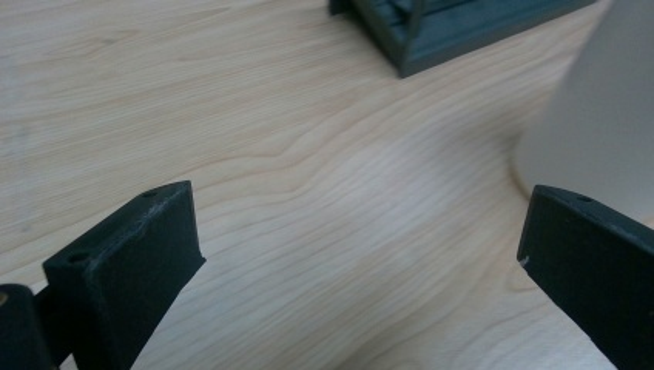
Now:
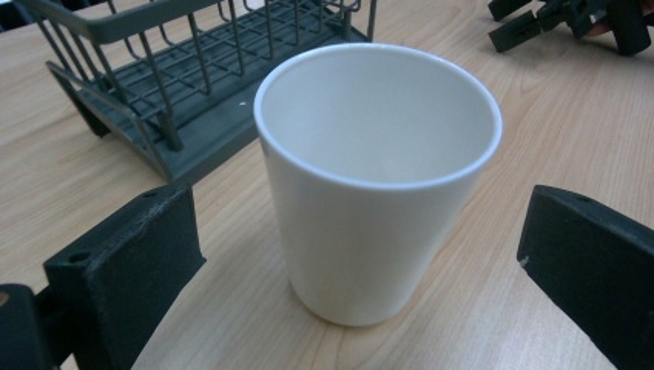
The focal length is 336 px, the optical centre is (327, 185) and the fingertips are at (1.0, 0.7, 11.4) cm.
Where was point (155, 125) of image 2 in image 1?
[400, 9]
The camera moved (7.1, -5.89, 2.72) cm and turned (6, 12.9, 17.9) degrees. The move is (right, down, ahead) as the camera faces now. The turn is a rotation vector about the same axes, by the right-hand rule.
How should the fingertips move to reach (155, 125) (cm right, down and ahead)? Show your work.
Same point in image 1: (400, 9)
Lens distortion: small
Without the rotation = (400, 9) rotated by (-6, -12.9, -17.9) degrees = (274, 51)
Parallax in x = 274 - 155 = 119 px
Pixels from centre = 274 - 327 = -53 px
Depth = (focal length * move right - pixels from centre * move ahead) / parallax = (336 * 7.1 - (-53) * 2.72) / 119 = (2385.6 - (-144.16)) / 119 = 2529.76 / 119 = 21.3 cm
Right of the camera = (x - centre x) * depth / focal length = (155 - 327) * 21.3 / 336 = -10.9 cm
Down from the camera = (y - centre y) * depth / focal length = (125 - 185) * 21.3 / 336 = -3.8 cm
Offset = (right, down, depth) - fingertips = (-10.9, -3.8, 21.3) - (1.0, 0.7, 11.4) = (-11.9, -4.5, 9.9) cm
Would closing now pinch that exact spot? no
